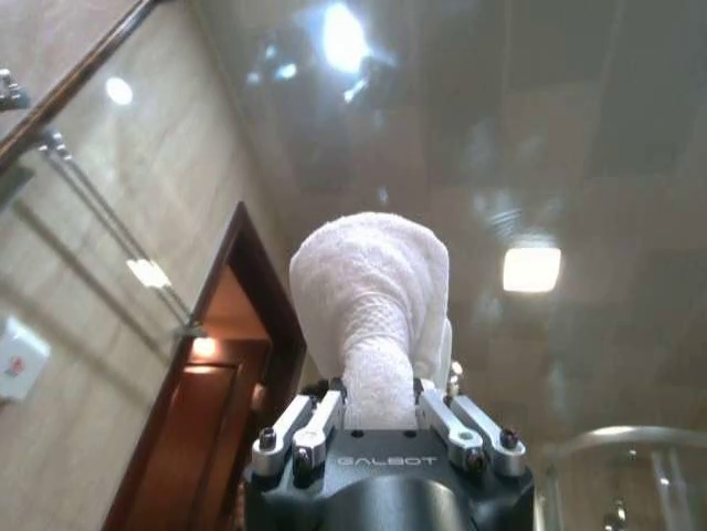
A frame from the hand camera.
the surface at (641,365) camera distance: 189 cm
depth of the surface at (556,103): 122 cm
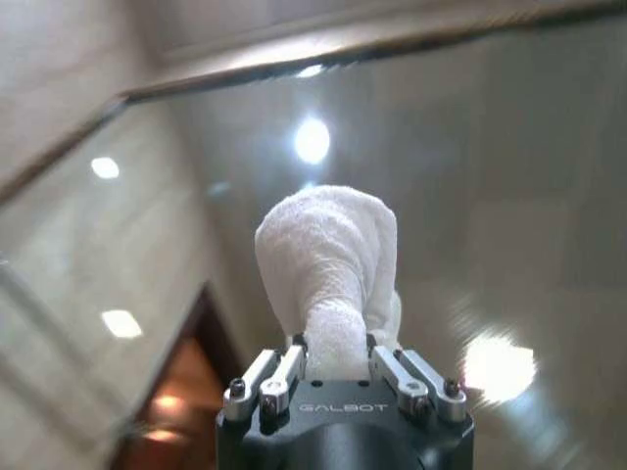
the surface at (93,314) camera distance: 88 cm
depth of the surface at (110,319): 93 cm
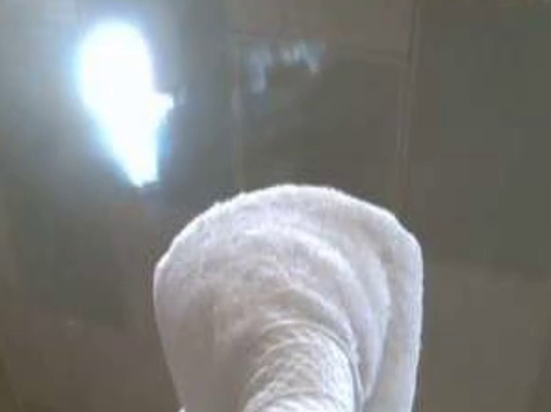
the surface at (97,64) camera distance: 116 cm
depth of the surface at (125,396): 152 cm
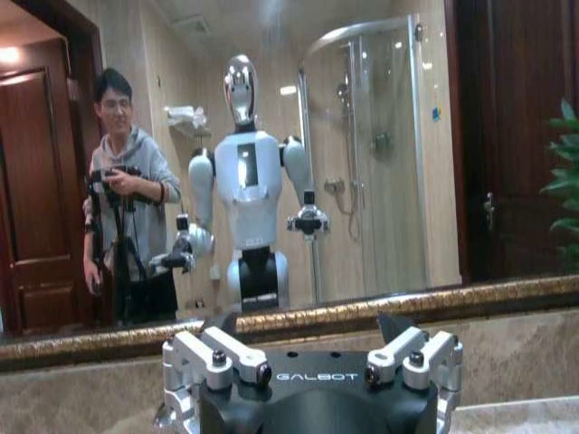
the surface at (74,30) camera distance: 180 cm
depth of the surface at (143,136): 164 cm
